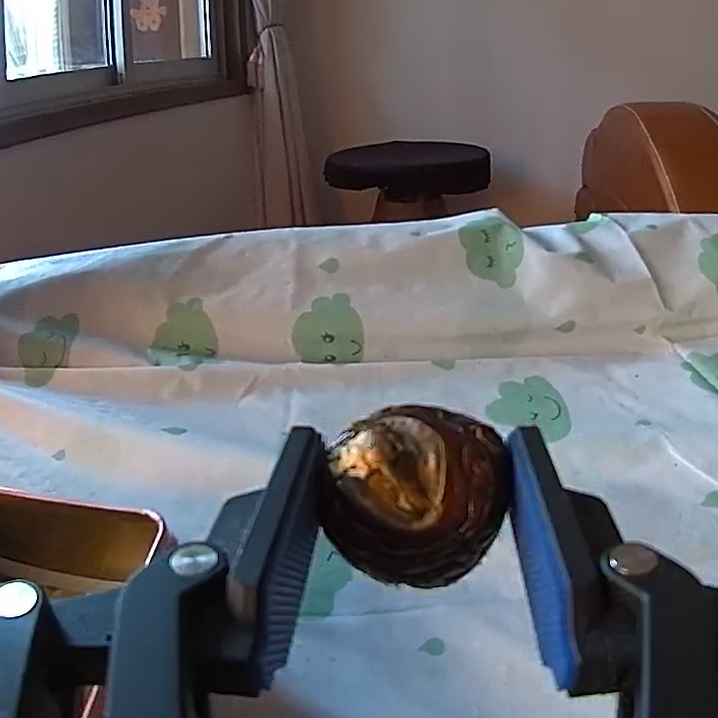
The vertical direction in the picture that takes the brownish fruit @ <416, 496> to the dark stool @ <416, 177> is up.
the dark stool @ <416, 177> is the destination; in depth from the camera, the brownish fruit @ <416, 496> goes farther
